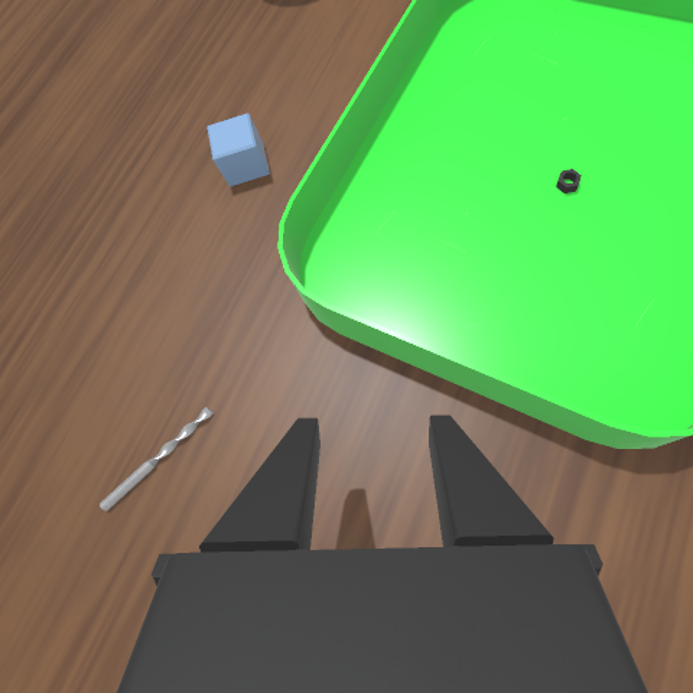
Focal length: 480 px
**Would you say the drill bit is left or right of the gripper?
A. right
B. left**
B

**remaining gripper advance to the nut?
A. 372mm
B. 119mm
C. 657mm
D. 211mm**
B

**I want to know the distance between the gripper fingertips and the tray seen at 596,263.
A. 473mm
B. 311mm
C. 134mm
D. 204mm**
C

**The block seen at 237,149, left or right of the fingertips, and how much?
A. left by 67mm
B. right by 67mm**
A

